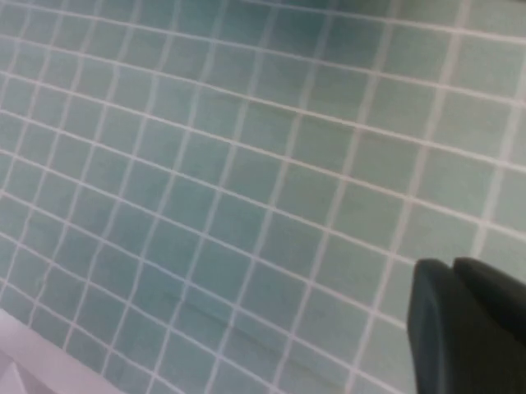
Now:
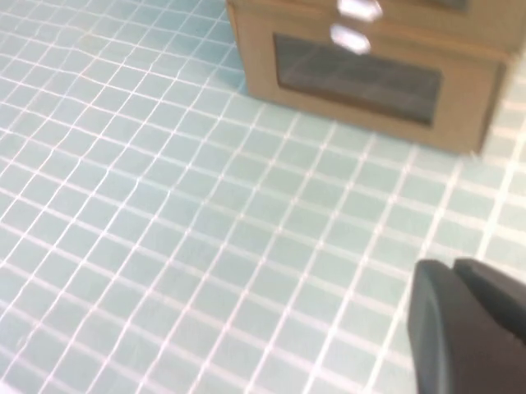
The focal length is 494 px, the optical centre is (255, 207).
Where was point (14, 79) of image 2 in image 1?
out of view
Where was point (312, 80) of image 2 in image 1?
out of view
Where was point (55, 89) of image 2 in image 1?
out of view
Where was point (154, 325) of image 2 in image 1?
[171, 258]
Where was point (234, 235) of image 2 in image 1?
[253, 131]
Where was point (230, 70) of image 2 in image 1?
out of view
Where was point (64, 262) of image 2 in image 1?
[63, 187]
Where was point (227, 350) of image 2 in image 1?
[260, 286]
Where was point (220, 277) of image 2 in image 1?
[242, 190]
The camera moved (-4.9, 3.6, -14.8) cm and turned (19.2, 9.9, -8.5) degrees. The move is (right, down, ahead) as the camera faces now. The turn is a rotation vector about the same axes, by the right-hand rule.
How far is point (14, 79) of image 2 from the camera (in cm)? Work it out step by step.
Same point in image 1: out of view, so can't triangulate
Estimated depth ≈ 75.0 cm
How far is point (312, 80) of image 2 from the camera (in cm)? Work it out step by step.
Same point in image 1: out of view, so can't triangulate
Estimated depth ≈ 55.6 cm
